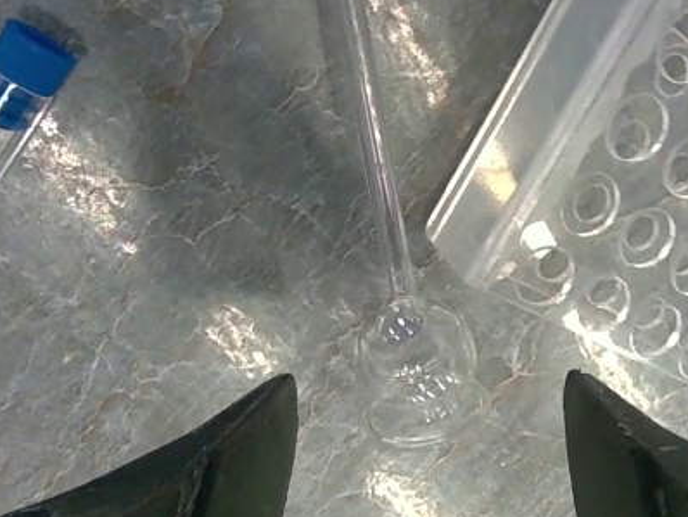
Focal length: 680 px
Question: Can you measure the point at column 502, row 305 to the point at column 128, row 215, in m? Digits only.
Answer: 0.100

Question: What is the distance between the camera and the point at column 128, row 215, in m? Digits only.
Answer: 0.164

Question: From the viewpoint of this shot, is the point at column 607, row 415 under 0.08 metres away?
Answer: no

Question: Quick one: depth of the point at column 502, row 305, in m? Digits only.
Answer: 0.189

